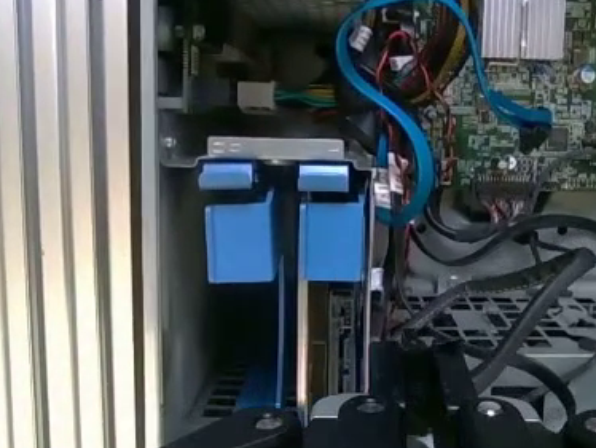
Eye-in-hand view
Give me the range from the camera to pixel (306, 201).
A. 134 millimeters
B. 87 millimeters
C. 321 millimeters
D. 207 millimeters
D
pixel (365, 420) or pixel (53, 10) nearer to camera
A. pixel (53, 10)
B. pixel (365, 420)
B
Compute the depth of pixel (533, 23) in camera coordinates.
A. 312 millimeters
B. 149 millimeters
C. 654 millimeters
A
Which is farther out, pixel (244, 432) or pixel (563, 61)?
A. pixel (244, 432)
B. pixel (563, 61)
B
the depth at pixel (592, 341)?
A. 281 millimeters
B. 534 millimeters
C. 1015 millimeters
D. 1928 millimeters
A
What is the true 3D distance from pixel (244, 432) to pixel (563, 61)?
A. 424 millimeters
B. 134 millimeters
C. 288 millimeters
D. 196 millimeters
C
